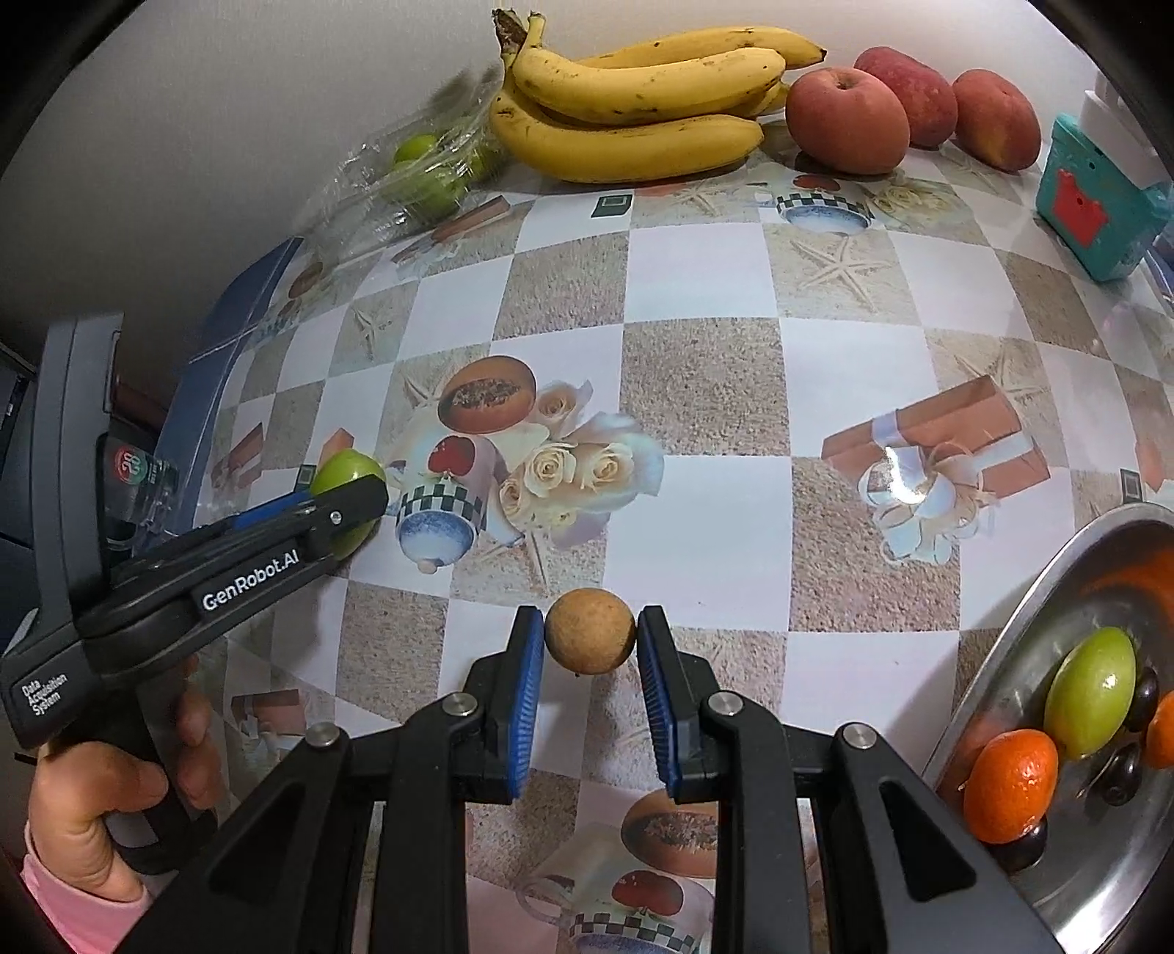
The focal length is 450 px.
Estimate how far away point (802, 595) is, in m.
0.138
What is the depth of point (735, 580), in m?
0.147
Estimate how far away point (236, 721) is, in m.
0.214
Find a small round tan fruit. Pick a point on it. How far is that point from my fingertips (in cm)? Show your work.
Where the fingertips would meet: pixel (588, 628), depth ≈ 12.9 cm
Small round tan fruit: pixel (588, 624), depth ≈ 12.0 cm
Forward = object depth − fingertip depth = 12.0 − 12.9 = -0.9 cm
Right of the fingertips ≈ 0.0 cm
Down from the fingertips ≈ -0.4 cm
Distance = √(forward² + right² + down²) = √((-0.9)² + 0.0² + (-0.4)²) = 1.0 cm
